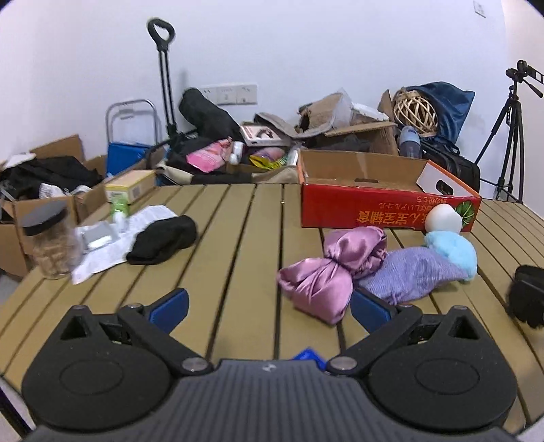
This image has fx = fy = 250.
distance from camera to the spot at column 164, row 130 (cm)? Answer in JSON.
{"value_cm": 103.3}
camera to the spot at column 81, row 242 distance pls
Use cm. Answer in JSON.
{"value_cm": 34.3}
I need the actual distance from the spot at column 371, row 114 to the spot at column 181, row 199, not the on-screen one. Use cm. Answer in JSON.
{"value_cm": 58.7}
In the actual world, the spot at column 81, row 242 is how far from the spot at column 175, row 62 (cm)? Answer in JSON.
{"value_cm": 94.5}
